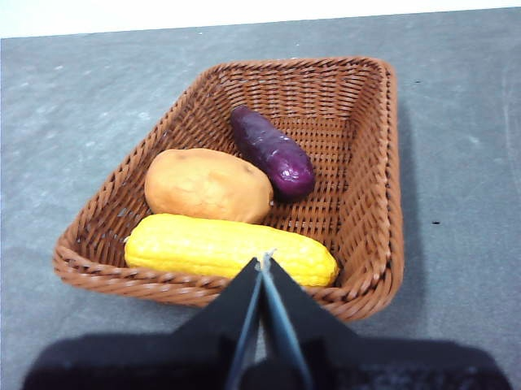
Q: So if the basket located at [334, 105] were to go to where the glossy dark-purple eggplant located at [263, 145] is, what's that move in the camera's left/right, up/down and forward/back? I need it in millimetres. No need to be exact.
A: 72 mm to the left, 54 mm down and 94 mm back
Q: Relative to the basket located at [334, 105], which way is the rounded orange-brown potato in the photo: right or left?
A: left
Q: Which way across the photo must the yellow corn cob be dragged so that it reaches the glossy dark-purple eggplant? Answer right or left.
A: right
